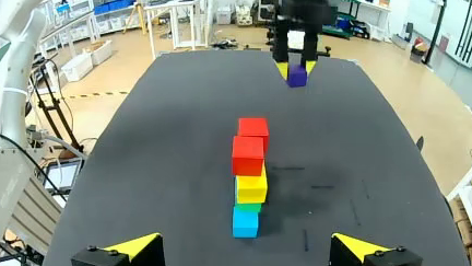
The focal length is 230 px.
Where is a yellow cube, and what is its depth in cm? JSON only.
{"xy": [251, 188], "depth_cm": 23.5}
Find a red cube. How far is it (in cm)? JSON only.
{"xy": [246, 153], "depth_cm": 22.5}
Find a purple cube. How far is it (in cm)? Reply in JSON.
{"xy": [297, 77], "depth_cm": 36.7}
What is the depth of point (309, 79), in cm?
58.3
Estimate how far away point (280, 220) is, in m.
0.304
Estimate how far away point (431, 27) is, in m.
2.998
